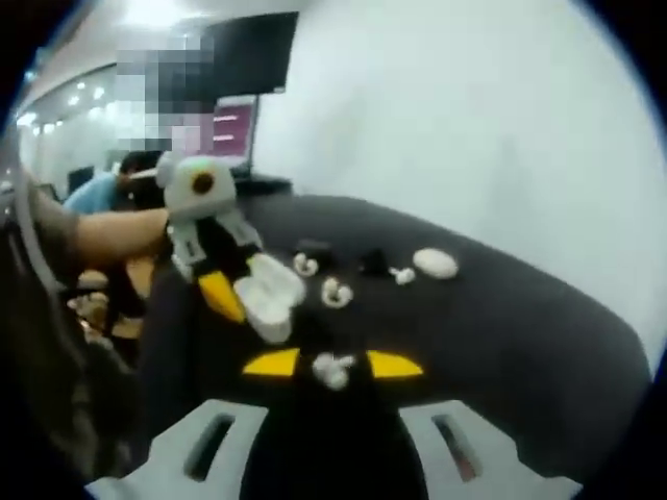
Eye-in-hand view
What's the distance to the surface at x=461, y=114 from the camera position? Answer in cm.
47.6 centimeters.
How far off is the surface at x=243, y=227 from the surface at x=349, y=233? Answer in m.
0.237 meters.
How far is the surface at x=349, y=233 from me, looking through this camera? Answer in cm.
41.9 centimeters.
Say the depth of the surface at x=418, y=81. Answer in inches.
21.8 inches.
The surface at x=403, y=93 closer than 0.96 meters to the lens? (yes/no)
Yes.
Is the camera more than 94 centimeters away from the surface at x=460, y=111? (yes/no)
No.
